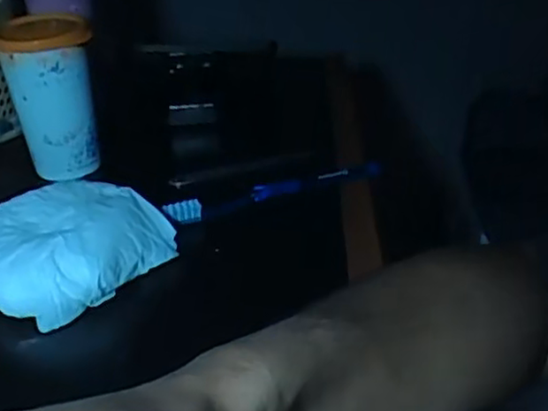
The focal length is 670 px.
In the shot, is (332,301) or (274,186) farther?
(274,186)

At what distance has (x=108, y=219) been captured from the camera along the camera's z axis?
0.441 metres

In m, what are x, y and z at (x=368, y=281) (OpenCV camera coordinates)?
(0.046, 0.037, 0.332)

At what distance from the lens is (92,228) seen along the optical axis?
43.2cm

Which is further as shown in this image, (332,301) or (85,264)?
(85,264)

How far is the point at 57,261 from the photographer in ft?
1.341

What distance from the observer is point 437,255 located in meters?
0.366

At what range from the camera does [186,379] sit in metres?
0.233

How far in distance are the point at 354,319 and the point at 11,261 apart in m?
0.232

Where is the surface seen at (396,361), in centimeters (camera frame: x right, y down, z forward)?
(5.2, 6.7, 29.0)

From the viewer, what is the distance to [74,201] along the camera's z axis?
0.467 metres

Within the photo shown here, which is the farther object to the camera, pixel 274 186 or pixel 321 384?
pixel 274 186

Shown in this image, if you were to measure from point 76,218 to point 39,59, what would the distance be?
144 millimetres

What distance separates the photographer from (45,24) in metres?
0.547

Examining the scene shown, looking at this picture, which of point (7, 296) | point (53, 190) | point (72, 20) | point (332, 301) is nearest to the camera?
point (332, 301)

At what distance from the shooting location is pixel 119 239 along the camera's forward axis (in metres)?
0.438

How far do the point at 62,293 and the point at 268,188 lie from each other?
17.6cm

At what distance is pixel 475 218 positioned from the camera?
3.448 ft

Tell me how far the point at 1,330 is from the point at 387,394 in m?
0.264

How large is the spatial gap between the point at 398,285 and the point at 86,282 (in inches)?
7.70

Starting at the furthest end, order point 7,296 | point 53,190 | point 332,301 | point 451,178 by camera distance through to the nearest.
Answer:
point 451,178 → point 53,190 → point 7,296 → point 332,301

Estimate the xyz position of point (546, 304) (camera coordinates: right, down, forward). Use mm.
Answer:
(145, 53, 361)
